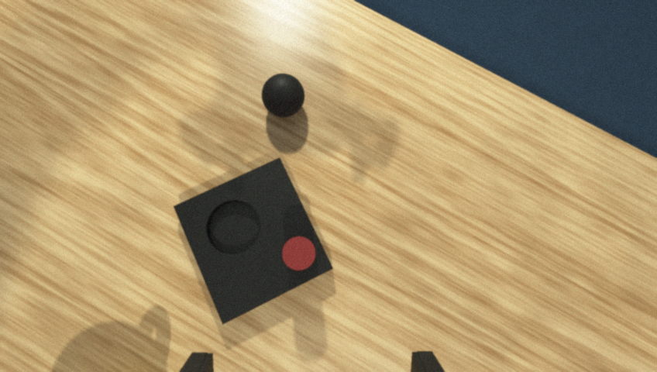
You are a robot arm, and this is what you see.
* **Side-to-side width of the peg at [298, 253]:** 21 mm
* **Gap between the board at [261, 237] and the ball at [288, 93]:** 32 mm
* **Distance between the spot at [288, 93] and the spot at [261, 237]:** 105 mm
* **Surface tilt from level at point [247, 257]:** 0 deg
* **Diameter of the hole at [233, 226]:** 39 mm
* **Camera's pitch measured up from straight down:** 11 deg
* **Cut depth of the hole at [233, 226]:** 8 mm
